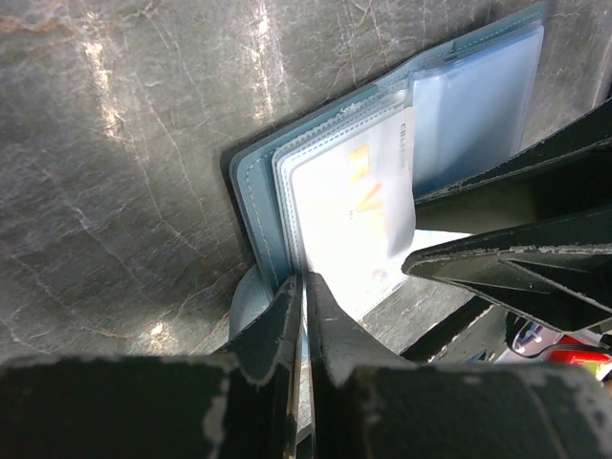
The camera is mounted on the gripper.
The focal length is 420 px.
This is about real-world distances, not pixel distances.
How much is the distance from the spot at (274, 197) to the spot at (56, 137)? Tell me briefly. Best guess: 58 millimeters.
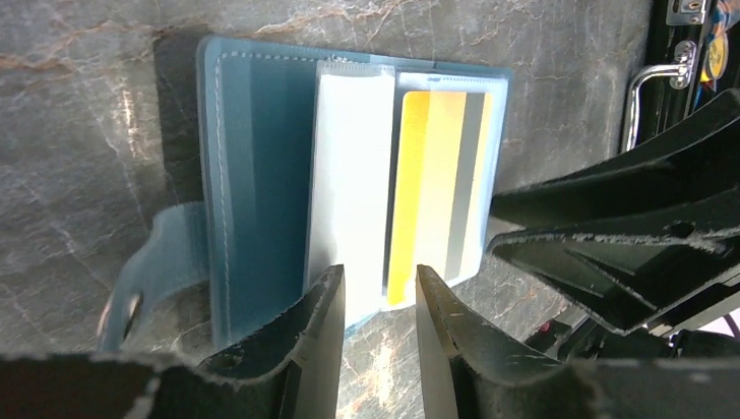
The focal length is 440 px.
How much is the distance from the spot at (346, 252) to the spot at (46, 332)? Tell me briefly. Best guess: 88 millimeters.
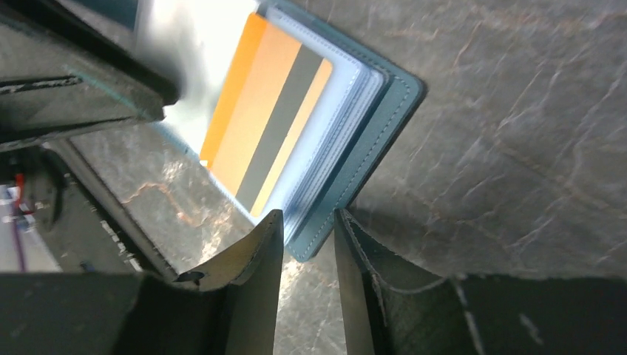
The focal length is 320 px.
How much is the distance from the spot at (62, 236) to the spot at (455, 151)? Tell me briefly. Best guess: 379 millimeters.
